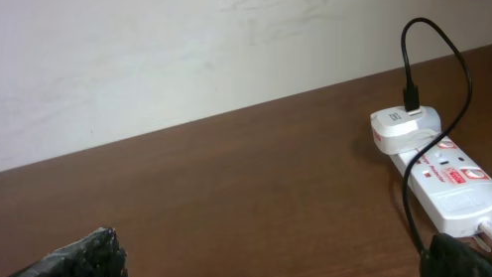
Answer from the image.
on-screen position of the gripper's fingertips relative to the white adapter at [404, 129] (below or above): Below.
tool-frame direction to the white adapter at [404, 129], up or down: Down.
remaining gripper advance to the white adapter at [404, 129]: 10 inches.
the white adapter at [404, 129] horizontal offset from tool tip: Right by 5 inches.
